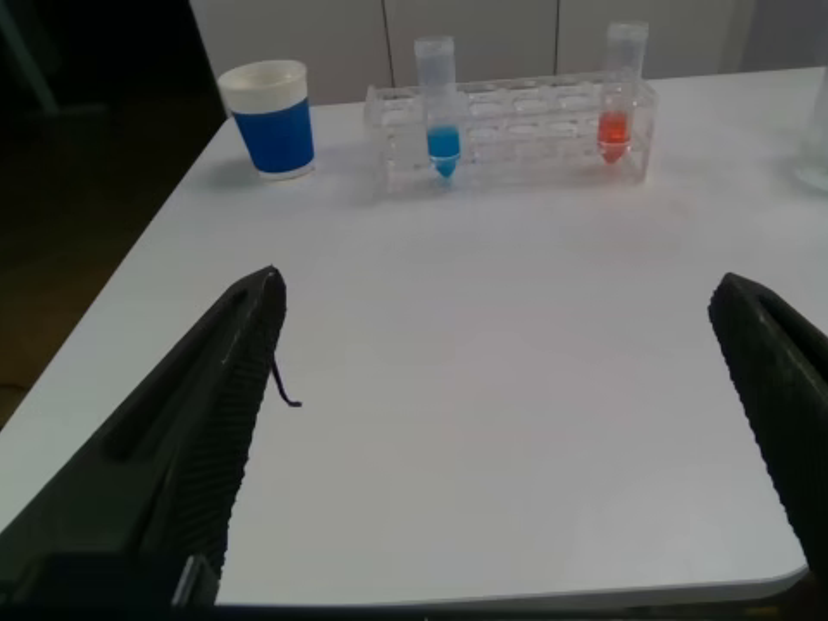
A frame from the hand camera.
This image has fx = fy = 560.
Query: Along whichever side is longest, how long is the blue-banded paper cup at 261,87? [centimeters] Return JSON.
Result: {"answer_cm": 10.5}
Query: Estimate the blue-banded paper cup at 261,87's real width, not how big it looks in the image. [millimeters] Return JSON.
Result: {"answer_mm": 63}
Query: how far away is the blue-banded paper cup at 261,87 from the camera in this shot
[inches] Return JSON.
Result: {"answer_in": 18.4}
